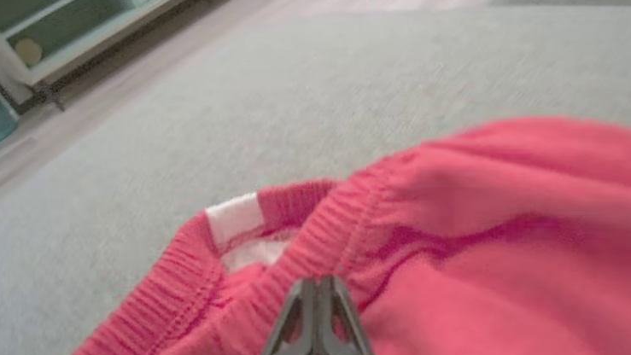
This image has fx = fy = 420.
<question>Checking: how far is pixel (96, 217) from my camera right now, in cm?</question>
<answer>27.5</answer>
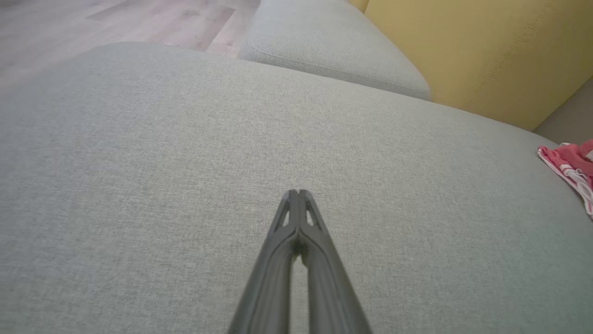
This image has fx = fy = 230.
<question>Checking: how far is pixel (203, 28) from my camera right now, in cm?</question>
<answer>148.7</answer>
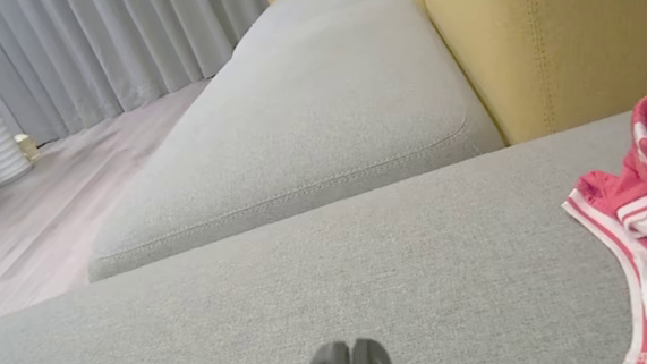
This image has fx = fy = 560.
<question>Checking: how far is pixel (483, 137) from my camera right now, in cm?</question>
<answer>66.9</answer>
